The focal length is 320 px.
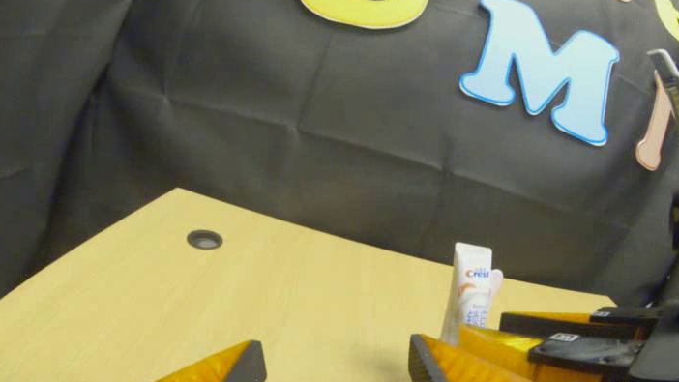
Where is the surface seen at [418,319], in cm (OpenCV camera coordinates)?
(11.2, 20.3, 39.0)

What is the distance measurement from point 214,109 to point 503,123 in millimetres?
680

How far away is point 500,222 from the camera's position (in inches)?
27.94

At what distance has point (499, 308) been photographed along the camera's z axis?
458 mm

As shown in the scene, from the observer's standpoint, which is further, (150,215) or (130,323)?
(150,215)

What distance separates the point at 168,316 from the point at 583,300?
83.5cm

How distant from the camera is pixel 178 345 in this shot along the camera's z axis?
9.66 inches

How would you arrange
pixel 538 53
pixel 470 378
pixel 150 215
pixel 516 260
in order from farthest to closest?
pixel 516 260, pixel 538 53, pixel 150 215, pixel 470 378

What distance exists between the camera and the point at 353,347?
12.31 inches

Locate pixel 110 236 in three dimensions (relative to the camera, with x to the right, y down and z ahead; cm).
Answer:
(-35.1, 7.6, 37.7)

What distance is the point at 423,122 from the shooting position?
2.161 feet

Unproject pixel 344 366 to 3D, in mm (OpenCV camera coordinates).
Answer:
(7, 212, 282)

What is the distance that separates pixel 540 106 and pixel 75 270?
3.195 ft

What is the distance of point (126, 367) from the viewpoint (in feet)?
0.630

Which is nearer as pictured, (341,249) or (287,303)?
(287,303)

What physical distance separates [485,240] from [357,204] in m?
0.348

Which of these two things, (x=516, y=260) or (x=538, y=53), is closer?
(x=538, y=53)

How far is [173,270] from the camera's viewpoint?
357mm

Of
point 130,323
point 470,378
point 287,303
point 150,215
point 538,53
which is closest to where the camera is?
point 470,378

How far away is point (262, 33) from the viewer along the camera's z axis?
0.612 metres

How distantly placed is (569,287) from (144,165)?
4.045 ft

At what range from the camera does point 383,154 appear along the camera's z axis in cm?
67.9

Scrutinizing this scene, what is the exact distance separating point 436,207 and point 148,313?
63.2 cm
